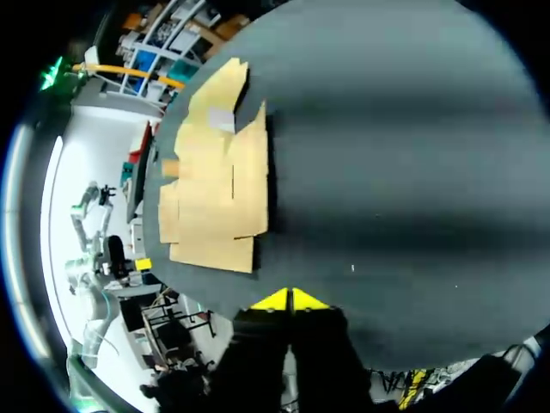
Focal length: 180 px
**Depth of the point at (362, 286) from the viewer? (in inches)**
4.9 inches

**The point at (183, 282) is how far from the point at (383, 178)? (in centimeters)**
38.5 centimeters

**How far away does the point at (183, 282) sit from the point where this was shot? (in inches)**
12.4 inches

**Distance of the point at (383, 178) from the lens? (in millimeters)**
116 millimeters

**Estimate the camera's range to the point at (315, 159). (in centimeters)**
14.9 centimeters

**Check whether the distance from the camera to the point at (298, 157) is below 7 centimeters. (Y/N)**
N

